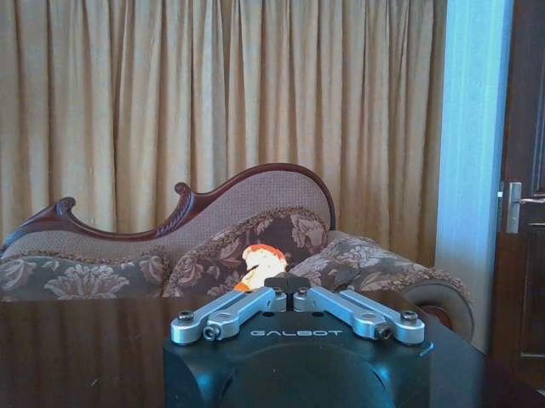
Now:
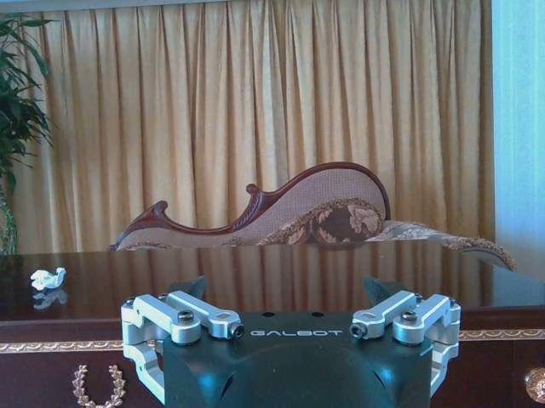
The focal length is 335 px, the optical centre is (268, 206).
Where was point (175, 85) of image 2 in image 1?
[95, 55]
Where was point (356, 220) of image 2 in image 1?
[299, 233]
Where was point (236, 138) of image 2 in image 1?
[168, 126]
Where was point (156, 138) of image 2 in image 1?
[68, 118]
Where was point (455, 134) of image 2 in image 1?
[401, 140]
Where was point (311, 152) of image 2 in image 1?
[253, 149]
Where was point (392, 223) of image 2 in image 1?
[338, 235]
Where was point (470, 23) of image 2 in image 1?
[422, 27]
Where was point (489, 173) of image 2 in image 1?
[431, 183]
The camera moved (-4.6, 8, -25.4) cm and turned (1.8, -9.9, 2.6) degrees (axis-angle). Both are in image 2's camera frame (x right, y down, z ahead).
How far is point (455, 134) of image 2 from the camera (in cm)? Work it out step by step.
In image 1: (401, 140)
Lens distortion: small
With the camera's turn undone = (401, 140) rotated by (-1.8, 9.9, -2.6) degrees = (469, 138)
Disparity in x = 469 − 455 = 14 px
Pixels from centre = 469 − 268 = 201 px
Depth = (focal length × move right − pixels from centre × move ahead) / disparity = (335 × (-4.6) − 201 × (-25.4)) / 14 = (-1541 − (-5105.4)) / 14 = 3564.4 / 14 = 254.6 cm
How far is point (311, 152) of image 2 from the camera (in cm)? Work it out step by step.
In image 1: (253, 149)
Lens distortion: small
With the camera's turn undone = (253, 149) rotated by (-1.8, 9.9, -2.6) degrees = (309, 159)
Disparity in y = 159 − 152 = 7 px, too small to triangulate
Depth by eye ≈ 251.6 cm
